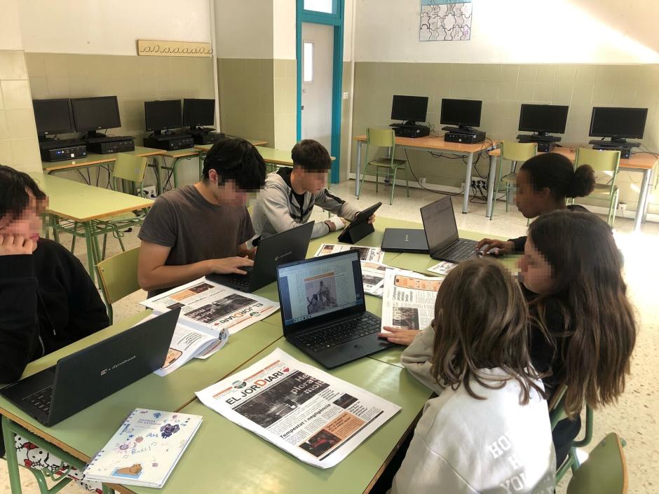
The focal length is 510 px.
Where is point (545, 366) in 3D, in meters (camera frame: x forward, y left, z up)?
(1.21, -0.51, -0.28)

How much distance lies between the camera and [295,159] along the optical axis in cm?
251

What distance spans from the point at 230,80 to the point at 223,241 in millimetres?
4402

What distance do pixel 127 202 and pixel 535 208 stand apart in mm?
2440

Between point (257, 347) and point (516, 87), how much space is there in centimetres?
547

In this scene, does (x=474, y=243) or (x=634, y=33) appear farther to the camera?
(x=634, y=33)

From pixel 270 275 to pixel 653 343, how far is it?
8.12ft

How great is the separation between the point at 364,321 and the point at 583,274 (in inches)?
28.0

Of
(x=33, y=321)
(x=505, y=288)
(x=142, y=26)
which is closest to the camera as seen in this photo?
(x=505, y=288)

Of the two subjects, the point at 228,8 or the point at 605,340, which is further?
the point at 228,8

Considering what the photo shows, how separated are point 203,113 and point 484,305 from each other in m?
5.26

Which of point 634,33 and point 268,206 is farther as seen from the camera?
point 634,33

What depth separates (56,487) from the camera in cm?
159

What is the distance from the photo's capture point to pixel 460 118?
20.1 feet

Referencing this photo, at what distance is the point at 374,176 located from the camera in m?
7.30

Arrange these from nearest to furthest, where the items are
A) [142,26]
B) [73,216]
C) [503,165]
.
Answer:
[73,216]
[142,26]
[503,165]

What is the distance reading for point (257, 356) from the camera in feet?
4.86

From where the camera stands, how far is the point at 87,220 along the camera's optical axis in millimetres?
2961

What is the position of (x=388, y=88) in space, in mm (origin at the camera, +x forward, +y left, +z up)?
(6793, -780, 2110)

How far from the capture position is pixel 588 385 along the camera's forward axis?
3.97ft

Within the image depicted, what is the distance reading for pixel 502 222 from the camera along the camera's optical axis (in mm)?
5508

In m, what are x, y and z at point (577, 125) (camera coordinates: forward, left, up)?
(5.69, -2.77, 1.36)

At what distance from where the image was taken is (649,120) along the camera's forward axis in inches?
209
